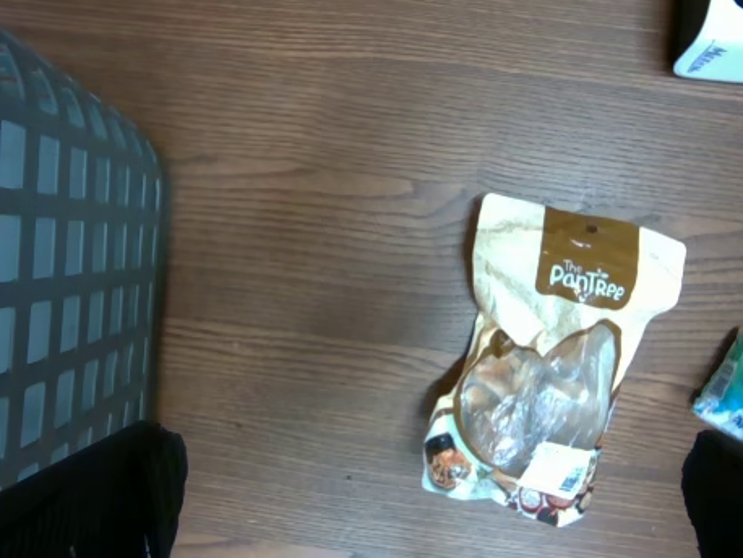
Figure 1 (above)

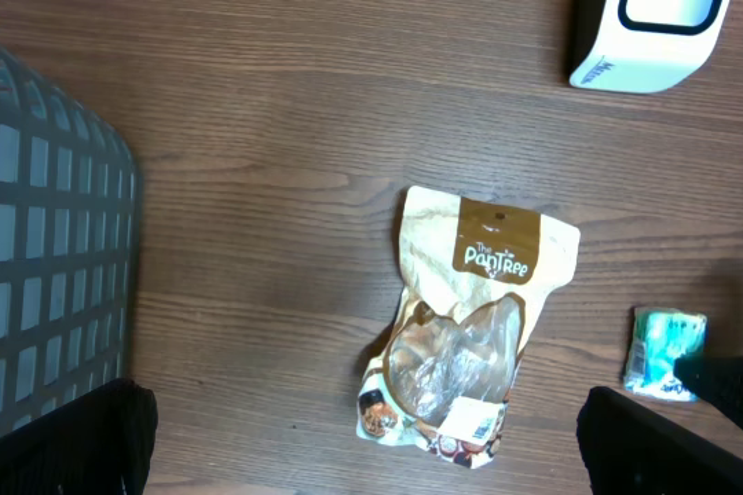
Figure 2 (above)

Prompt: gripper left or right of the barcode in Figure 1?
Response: left

